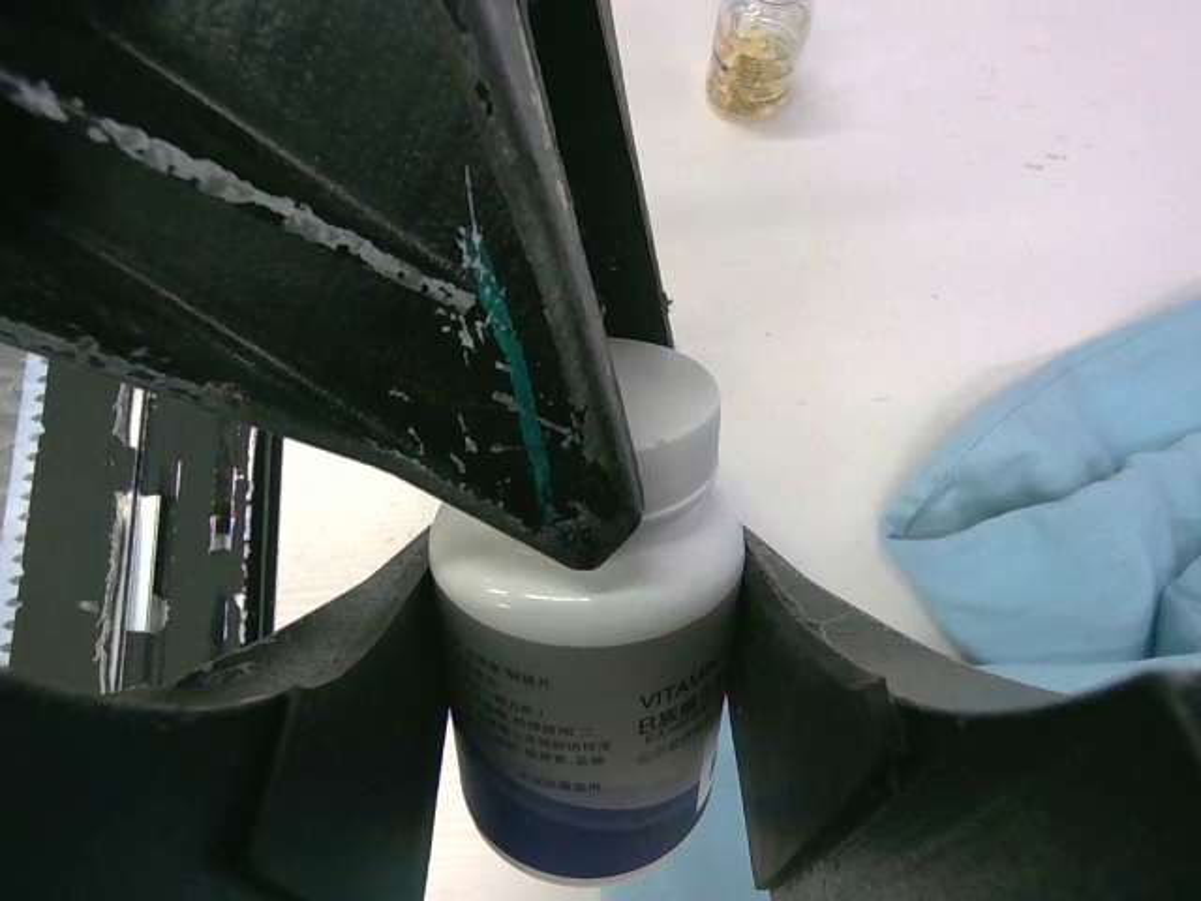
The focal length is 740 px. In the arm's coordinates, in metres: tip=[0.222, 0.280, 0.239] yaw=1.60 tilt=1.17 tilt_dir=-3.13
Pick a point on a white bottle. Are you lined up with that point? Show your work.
White bottle: pixel (586, 674)
Spot straight below the gripper: (591, 535)
Offset right in the image: about -0.002 m
Offset up in the image: about -0.027 m
Image right, in the arm's axes = (cos(yaw), sin(yaw)) = (cos(1.60), sin(1.60)) = (-0.029, 1.000)
Image up, in the arm's axes = (-sin(yaw), cos(yaw)) = (-1.000, -0.029)
Move = offset right * image right + offset up * image up = -0.002 * (-0.029, 1.000) + (-0.027) * (-1.000, -0.029) = (0.027, -0.001) m
Goal = tip + move = (0.222, 0.280) + (0.027, -0.001) = (0.249, 0.279) m
Length of the move = sqrt(0.027^2 + (-0.001)^2) = 0.027 m
Lined up (within 0.02 m)? 0.027 >= 0.02, so no
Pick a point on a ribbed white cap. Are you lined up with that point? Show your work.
Ribbed white cap: pixel (668, 393)
Spot straight below the gripper: (591, 535)
Offset right in the image: about 0.009 m
Offset up in the image: about 0.011 m
Image right, in the arm's axes = (cos(yaw), sin(yaw)) = (cos(1.60), sin(1.60)) = (-0.029, 1.000)
Image up, in the arm's axes = (-sin(yaw), cos(yaw)) = (-1.000, -0.029)
Move = offset right * image right + offset up * image up = 0.009 * (-0.029, 1.000) + 0.011 * (-1.000, -0.029) = (-0.011, 0.009) m
Goal = tip + move = (0.222, 0.280) + (-0.011, 0.009) = (0.211, 0.289) m
Length of the move = sqrt((-0.011)^2 + 0.009^2) = 0.014 m
Lined up (within 0.02 m)? 0.014 < 0.02, so yes
